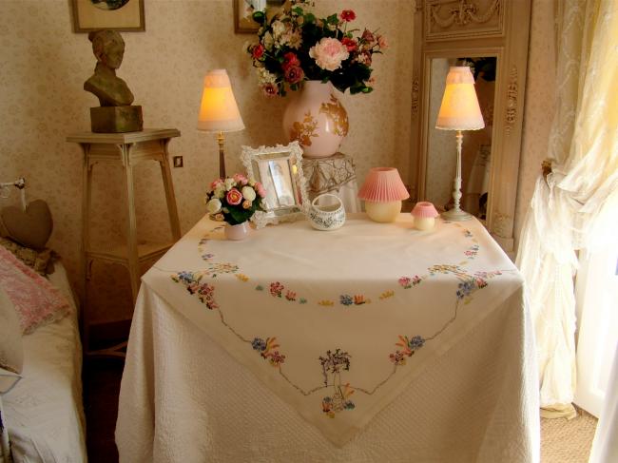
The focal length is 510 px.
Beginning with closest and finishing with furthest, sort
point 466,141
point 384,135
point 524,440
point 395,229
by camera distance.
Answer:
1. point 524,440
2. point 395,229
3. point 466,141
4. point 384,135

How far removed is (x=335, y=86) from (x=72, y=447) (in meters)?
1.73

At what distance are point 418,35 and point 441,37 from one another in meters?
0.19

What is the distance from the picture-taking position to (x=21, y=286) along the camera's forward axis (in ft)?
6.48

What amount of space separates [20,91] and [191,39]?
838mm

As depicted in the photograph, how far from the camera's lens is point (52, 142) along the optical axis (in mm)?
2506

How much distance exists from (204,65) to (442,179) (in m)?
1.29

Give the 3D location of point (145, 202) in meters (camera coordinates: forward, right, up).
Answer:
(2.66, -0.84, 0.15)

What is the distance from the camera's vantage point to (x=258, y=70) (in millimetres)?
2283

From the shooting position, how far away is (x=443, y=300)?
1520 millimetres

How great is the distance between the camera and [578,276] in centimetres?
205

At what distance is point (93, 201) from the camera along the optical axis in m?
2.61

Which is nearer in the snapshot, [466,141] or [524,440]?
[524,440]

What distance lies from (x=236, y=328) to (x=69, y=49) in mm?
1688

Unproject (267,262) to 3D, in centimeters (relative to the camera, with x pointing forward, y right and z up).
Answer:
(166, -13, -10)

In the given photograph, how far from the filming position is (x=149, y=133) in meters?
2.22

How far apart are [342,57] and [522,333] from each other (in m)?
1.28

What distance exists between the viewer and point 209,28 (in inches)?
98.3

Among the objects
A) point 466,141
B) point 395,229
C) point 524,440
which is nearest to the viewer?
point 524,440

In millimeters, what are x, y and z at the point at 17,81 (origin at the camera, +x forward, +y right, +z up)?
(2404, -1363, 702)

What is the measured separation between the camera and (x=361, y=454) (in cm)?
162

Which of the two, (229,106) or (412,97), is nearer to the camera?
(229,106)

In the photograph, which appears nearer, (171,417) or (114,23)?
(171,417)
